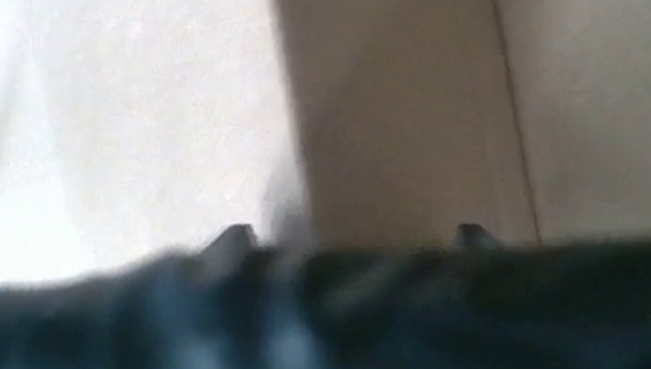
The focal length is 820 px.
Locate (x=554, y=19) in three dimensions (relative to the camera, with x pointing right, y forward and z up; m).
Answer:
(0.048, 0.165, 0.034)

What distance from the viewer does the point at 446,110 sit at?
0.511ft

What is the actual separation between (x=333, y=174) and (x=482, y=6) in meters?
0.057

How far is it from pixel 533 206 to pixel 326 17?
6.9cm

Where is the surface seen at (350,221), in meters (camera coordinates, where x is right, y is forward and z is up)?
(0.005, 0.137, -0.006)

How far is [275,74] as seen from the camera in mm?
136

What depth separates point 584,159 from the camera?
16.8 centimetres

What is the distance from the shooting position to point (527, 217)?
0.574ft

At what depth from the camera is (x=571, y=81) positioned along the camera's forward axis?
166 mm

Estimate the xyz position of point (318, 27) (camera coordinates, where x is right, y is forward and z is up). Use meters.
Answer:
(-0.001, 0.138, 0.027)

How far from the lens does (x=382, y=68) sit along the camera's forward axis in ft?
0.477

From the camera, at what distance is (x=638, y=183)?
0.528 ft

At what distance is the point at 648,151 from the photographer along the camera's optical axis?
15.8cm

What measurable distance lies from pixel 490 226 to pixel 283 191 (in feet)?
0.156

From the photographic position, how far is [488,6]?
0.170m

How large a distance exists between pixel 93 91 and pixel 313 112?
0.071 m
